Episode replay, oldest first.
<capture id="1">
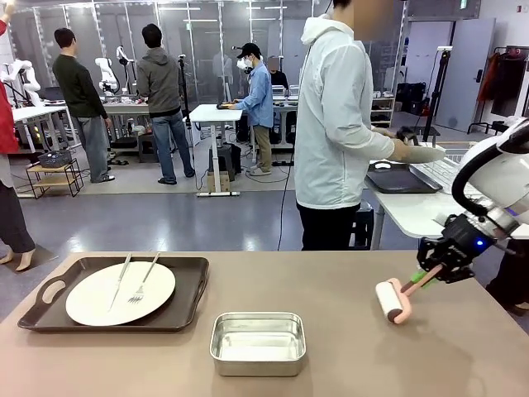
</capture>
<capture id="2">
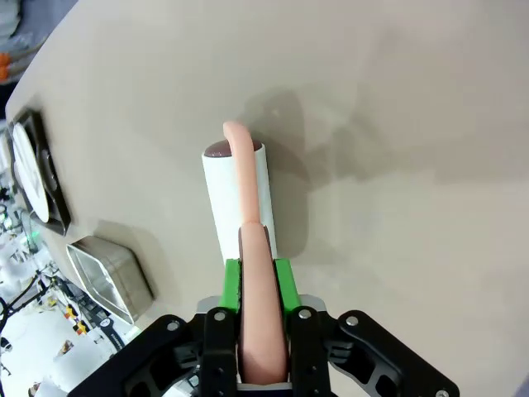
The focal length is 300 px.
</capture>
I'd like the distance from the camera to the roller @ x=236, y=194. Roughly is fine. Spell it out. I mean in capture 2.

Eight inches.

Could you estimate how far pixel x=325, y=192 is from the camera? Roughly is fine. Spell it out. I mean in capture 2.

Eight inches.

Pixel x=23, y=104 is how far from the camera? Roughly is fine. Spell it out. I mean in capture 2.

Twenty inches.

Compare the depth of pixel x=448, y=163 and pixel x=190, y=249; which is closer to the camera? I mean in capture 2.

Pixel x=448, y=163.

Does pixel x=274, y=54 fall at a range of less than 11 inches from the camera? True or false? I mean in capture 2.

True.

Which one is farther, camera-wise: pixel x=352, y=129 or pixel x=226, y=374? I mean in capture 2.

Pixel x=352, y=129.

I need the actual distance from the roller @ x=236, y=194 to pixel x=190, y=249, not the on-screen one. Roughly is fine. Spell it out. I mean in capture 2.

Six inches.

